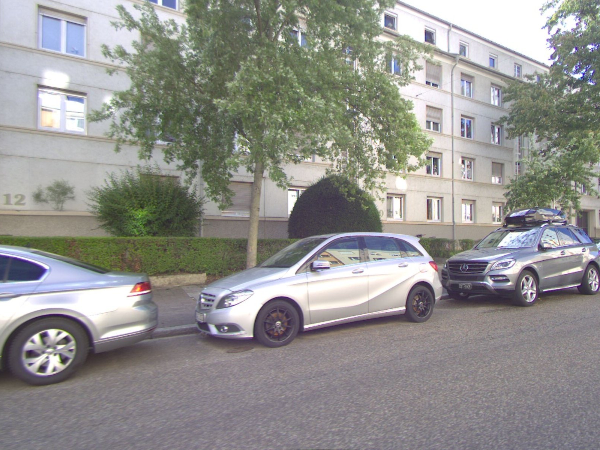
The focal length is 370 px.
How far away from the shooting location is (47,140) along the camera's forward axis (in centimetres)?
1508

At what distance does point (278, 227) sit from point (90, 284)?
15.3 metres

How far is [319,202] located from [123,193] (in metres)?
6.72

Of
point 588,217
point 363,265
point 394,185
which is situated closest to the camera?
point 363,265

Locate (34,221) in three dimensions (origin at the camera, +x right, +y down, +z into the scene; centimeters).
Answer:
(-1010, -14, 1485)

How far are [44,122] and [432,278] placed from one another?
1626 cm

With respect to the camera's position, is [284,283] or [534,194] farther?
[534,194]

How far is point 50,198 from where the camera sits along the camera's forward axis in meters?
15.7

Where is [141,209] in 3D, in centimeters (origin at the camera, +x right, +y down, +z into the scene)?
(-507, -49, 1223)

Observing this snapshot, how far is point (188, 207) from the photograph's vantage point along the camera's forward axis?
1260 centimetres

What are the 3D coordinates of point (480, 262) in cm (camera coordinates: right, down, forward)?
(391, 79, 775)

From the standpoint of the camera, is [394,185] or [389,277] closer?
[389,277]

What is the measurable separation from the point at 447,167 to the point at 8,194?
24244mm

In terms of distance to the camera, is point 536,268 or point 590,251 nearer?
point 536,268

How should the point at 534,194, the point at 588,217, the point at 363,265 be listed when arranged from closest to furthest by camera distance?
the point at 363,265 → the point at 534,194 → the point at 588,217

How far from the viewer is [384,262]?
6.06 meters

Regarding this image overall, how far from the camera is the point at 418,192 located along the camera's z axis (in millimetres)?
24362

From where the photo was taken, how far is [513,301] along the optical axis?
7.51 m

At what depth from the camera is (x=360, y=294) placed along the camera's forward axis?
5.70 metres

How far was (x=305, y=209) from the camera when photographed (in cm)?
1470

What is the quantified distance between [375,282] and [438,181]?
2156 centimetres

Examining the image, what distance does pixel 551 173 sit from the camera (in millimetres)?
18050

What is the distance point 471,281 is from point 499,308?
742mm
